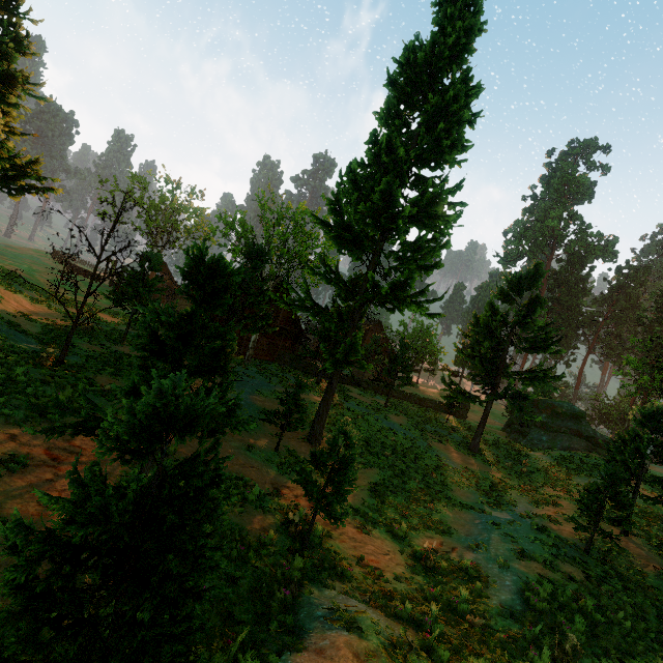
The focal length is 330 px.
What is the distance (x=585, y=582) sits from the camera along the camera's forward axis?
10.8 metres

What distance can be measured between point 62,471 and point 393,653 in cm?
820

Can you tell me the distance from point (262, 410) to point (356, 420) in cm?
716

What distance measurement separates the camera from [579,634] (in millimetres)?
7945

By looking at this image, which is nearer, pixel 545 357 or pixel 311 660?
pixel 311 660

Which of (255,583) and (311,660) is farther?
(255,583)

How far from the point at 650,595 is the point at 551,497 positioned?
26.6 feet

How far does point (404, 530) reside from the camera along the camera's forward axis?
12.1m

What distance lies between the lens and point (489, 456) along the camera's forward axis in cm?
2409

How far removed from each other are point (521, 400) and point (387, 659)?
1876 centimetres

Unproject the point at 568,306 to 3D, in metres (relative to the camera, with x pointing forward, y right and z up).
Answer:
(57.31, 40.92, 4.39)

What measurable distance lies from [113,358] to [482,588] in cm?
1814

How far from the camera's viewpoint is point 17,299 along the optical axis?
20469 millimetres

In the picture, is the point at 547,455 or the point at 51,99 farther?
the point at 547,455

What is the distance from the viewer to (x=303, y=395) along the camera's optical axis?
24.0 metres

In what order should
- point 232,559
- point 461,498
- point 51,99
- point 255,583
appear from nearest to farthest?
point 255,583, point 232,559, point 51,99, point 461,498

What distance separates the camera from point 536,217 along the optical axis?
69.4 metres

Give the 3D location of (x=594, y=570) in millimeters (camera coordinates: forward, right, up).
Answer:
(11648, 9228, -8391)

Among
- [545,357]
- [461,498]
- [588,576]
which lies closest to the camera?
[588,576]

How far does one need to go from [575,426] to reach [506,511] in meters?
18.4

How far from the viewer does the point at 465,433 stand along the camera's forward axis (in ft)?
97.5

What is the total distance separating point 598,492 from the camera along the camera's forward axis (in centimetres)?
1260

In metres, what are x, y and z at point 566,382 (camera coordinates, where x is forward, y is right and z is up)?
(60.09, 42.54, -9.30)
